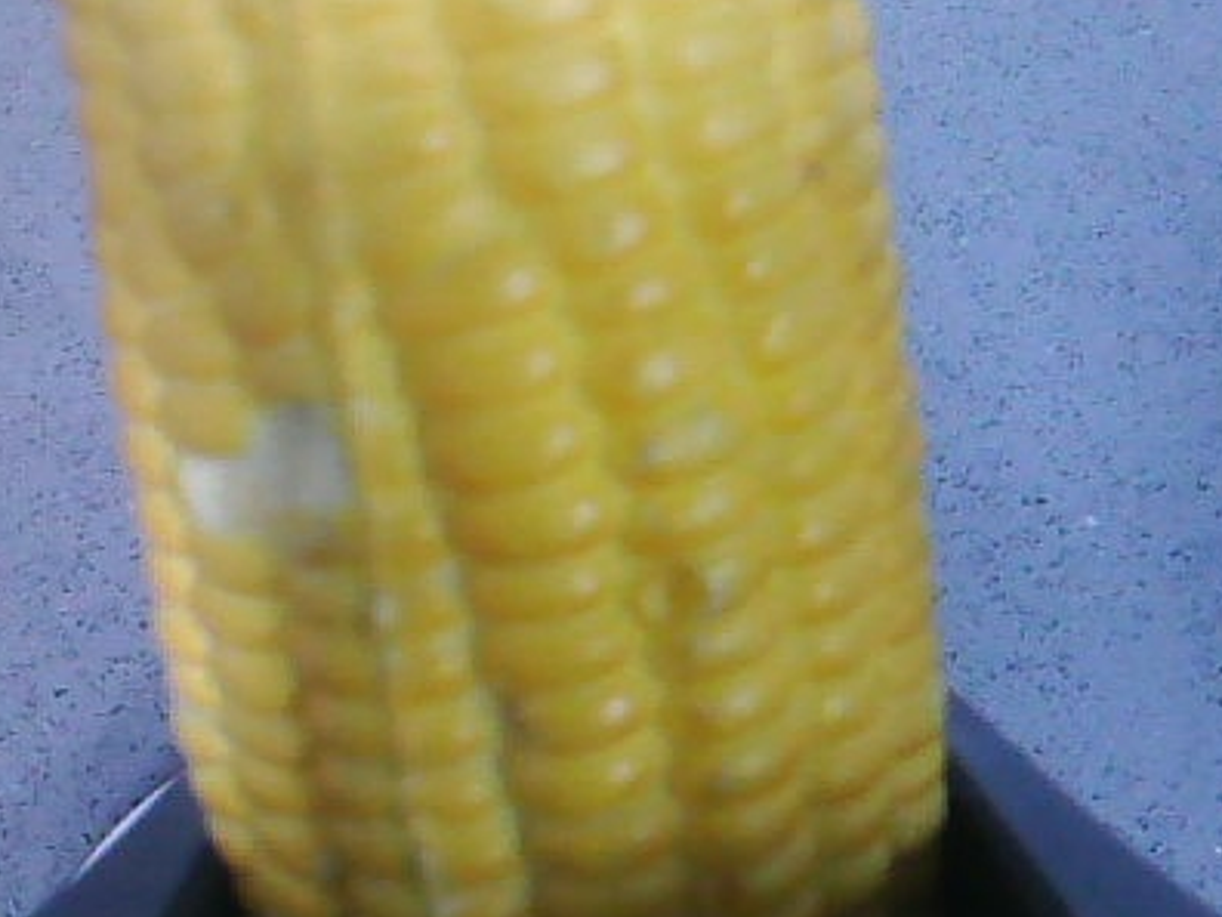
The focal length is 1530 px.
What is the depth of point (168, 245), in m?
0.082
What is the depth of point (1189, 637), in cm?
41.6
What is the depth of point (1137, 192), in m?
0.487
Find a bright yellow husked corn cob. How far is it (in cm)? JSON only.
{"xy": [470, 44], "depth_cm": 7.7}
